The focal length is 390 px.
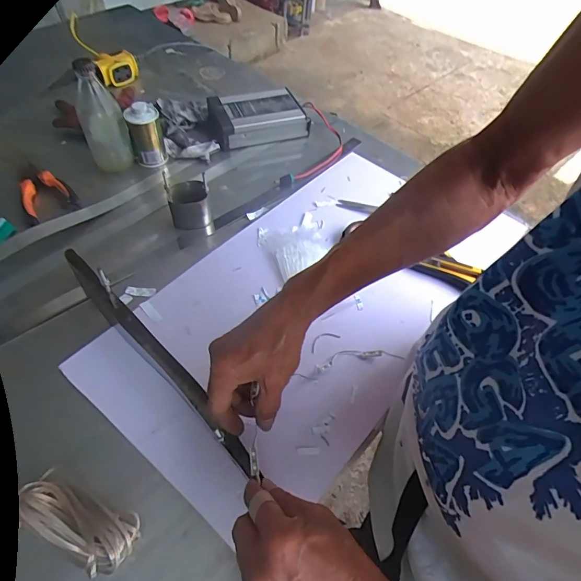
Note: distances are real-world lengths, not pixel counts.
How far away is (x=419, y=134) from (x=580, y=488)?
232.8 cm

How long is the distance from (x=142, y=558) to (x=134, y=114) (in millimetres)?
641

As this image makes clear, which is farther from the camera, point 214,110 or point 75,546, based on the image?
point 214,110

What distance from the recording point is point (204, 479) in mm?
409

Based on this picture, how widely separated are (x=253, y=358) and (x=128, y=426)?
0.20 metres

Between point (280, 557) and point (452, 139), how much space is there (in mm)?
2439

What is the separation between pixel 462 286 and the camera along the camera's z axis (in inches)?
22.02

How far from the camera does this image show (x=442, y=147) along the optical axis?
2.23m

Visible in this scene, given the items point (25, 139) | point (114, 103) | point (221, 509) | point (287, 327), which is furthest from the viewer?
point (25, 139)

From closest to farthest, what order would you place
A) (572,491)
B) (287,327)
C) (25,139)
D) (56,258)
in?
(572,491) → (287,327) → (56,258) → (25,139)

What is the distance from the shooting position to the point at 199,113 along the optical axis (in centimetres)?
81.9

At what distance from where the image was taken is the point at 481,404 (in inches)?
10.26

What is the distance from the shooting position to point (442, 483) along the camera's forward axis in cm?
27.9

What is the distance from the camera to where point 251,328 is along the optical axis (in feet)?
1.17

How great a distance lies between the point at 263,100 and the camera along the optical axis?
79.3 cm

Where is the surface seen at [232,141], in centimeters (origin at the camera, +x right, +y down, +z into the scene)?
(-11.0, -28.5, 75.0)

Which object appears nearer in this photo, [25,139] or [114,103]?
[114,103]

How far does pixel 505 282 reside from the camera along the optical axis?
24.7cm

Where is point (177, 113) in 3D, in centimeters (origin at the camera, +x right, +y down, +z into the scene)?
(-23.0, -36.0, 79.7)

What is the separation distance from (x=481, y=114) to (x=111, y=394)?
2.65 metres

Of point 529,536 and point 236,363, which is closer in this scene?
point 529,536

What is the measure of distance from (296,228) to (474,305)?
0.38m

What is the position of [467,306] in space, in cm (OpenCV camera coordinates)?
(12.6, 1.2, 27.9)
